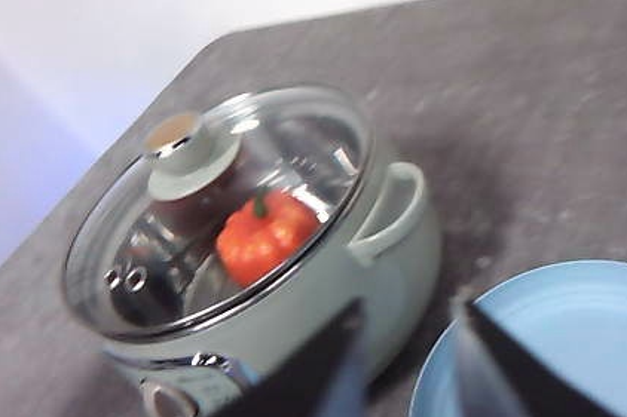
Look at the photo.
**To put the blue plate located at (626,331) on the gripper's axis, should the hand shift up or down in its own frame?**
You'd move down.

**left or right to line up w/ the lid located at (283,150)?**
It's left for the lid located at (283,150).

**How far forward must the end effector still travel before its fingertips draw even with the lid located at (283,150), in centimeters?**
39.1 cm along the approach axis.

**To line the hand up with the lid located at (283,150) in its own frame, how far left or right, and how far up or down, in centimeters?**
Move 10.1 cm to the left and 9.5 cm down.

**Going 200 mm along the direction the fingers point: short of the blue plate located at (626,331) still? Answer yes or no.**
yes

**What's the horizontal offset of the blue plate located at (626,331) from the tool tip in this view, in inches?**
Approximately 5.3 in to the right.

